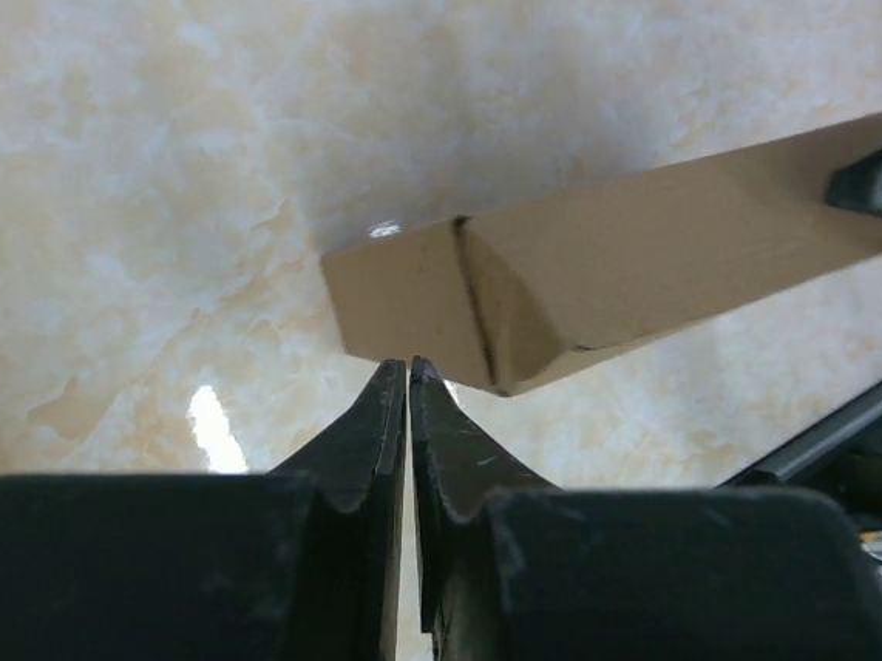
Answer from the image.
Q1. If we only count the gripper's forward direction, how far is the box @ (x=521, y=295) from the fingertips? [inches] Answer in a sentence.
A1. Counting only the direction the gripper points, the box @ (x=521, y=295) is ahead of the jaw tips by 1.5 in.

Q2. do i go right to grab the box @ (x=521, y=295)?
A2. Yes

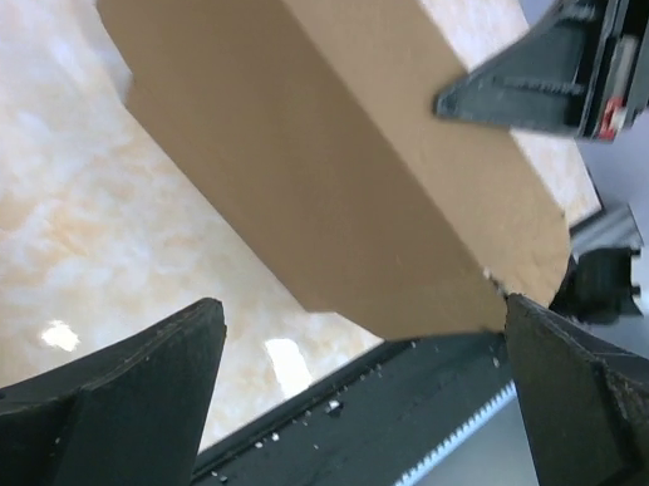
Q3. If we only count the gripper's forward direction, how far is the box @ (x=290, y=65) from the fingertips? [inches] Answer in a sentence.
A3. Counting only the direction the gripper points, the box @ (x=290, y=65) is ahead of the jaw tips by 6.5 in.

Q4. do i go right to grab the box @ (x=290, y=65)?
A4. No

